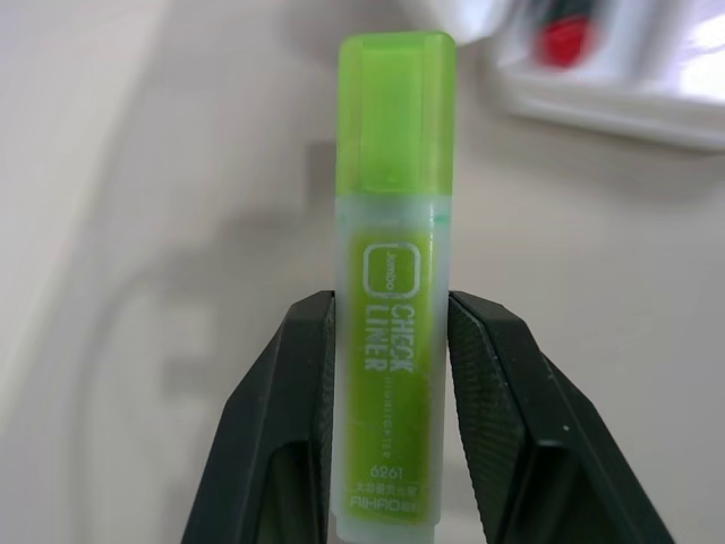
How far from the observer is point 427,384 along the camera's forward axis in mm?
94

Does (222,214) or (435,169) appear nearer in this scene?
(435,169)

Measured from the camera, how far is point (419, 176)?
0.311 ft

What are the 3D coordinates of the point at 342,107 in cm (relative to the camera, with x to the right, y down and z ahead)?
(-0.4, -3.7, 9.9)

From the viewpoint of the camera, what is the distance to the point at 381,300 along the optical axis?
0.310ft

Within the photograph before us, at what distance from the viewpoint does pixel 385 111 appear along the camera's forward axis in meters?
0.096

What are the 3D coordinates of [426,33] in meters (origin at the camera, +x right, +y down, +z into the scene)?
(0.014, -0.052, 0.096)

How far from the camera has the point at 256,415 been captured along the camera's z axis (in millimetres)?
65

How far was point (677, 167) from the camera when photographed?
134 millimetres

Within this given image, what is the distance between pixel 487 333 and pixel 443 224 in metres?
0.029

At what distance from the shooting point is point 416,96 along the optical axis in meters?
0.095

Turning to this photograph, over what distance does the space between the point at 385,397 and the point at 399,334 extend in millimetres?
14

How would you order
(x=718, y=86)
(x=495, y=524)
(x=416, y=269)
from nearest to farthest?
(x=495, y=524), (x=416, y=269), (x=718, y=86)

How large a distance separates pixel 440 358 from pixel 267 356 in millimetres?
39

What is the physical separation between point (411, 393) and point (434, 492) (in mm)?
23

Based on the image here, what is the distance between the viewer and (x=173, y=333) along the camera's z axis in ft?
0.552

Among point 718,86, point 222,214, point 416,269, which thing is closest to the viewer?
point 416,269

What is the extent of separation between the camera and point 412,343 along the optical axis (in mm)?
94

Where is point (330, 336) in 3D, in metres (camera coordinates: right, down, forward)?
(-0.006, 0.012, 0.087)

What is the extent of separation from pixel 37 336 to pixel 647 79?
0.242 meters

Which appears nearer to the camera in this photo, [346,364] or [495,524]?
[495,524]

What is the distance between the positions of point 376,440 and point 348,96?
75 mm

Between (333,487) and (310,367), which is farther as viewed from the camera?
(333,487)
